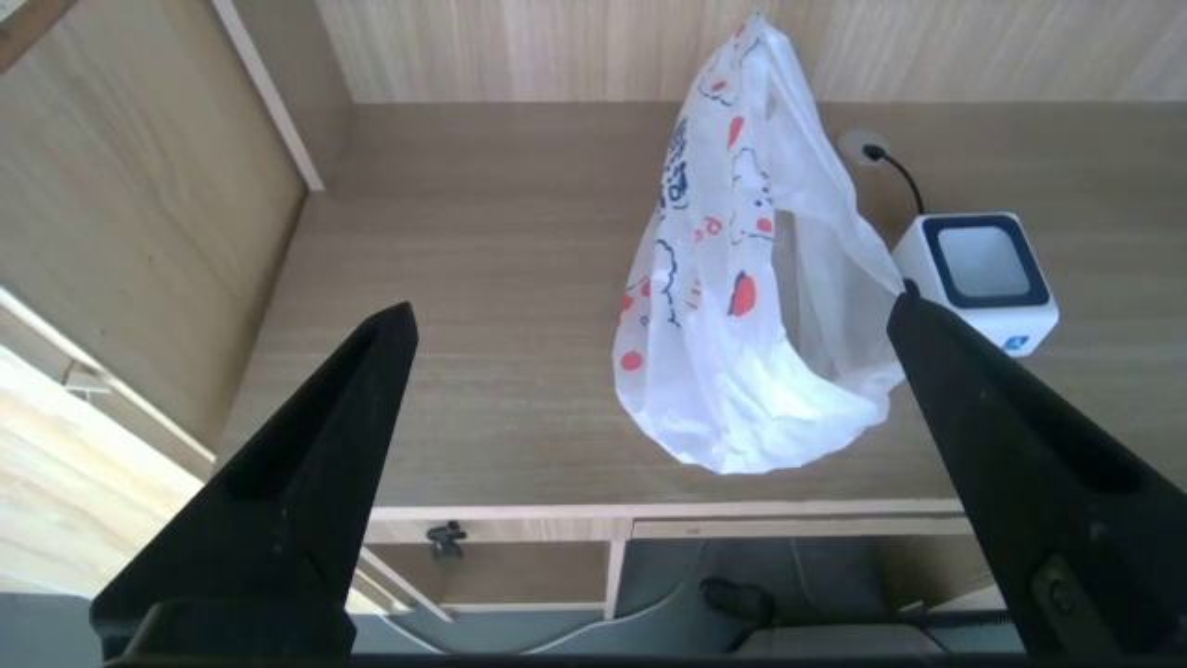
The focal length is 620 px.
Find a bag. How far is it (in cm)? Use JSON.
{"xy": [765, 266], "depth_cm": 38.7}
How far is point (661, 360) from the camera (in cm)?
45.3
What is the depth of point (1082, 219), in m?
0.612
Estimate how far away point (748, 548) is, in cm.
112.7
